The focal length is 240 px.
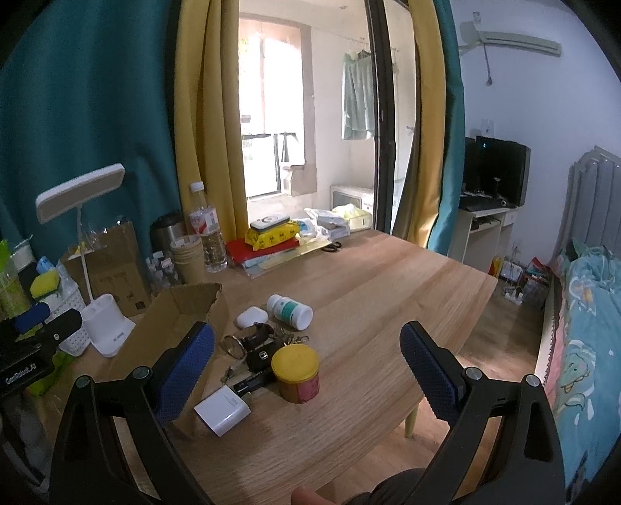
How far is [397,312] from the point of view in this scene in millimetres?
405

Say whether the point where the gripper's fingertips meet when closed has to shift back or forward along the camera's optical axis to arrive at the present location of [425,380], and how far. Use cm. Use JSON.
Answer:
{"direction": "back", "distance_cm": 5.1}

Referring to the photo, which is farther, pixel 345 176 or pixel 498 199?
pixel 345 176

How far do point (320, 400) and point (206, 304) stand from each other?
0.265 meters

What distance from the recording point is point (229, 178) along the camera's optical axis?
569mm

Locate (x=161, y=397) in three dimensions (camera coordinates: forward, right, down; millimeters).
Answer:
(58, -48, 47)

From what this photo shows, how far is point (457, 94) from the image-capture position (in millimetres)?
767

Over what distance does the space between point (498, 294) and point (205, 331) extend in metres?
2.053

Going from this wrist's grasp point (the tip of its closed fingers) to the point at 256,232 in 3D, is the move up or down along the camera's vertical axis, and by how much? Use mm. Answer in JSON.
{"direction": "up", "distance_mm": 90}

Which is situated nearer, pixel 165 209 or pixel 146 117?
pixel 146 117

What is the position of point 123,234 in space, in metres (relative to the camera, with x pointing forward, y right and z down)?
(0.417, -0.408, -0.045)

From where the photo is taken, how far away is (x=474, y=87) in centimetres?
123.6

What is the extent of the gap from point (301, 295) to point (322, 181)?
2149 millimetres

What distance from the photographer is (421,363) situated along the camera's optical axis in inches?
3.35

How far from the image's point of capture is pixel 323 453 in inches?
7.86

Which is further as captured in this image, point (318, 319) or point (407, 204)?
point (407, 204)

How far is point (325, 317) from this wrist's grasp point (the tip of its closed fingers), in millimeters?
297

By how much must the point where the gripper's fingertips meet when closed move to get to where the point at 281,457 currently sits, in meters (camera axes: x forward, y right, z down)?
(0.066, -0.029, 0.190)

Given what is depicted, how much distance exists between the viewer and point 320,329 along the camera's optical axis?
1.272 ft

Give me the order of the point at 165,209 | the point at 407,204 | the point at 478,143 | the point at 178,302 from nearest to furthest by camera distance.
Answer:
the point at 178,302 < the point at 165,209 < the point at 407,204 < the point at 478,143

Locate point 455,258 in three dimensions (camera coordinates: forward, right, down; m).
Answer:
(1.107, 0.798, 0.022)

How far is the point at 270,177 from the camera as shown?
7.431 ft

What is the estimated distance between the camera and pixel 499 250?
1367 millimetres

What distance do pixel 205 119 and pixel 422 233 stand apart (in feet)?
3.542

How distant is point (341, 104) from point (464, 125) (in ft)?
4.287

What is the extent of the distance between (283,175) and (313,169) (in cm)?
32.2

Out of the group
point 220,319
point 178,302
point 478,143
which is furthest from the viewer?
point 478,143
